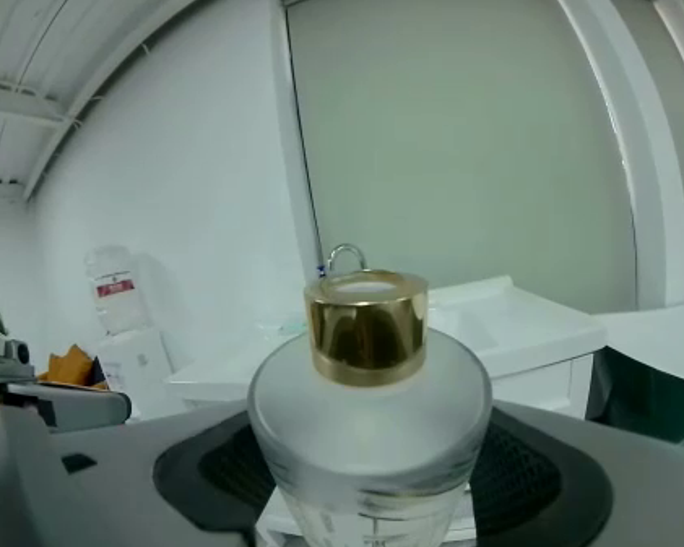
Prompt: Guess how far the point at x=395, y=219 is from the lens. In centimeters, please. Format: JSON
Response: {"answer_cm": 101.4}

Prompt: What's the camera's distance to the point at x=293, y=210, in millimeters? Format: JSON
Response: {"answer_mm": 975}

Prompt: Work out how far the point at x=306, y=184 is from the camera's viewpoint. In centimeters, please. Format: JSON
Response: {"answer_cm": 110.6}

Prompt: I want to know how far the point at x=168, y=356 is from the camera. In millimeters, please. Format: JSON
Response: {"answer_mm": 1286}

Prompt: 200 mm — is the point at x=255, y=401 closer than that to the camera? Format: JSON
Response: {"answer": true}

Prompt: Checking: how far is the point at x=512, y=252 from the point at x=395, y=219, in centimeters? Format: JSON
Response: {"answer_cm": 53.4}

